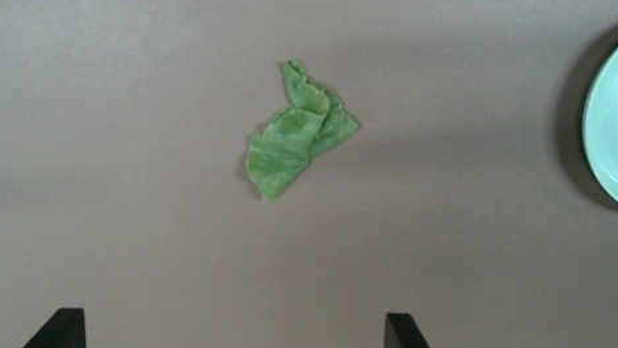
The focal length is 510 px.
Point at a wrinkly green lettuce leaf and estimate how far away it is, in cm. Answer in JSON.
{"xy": [309, 128], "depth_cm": 46.1}
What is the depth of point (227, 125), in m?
0.481
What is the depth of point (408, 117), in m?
0.483
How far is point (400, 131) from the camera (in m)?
0.486
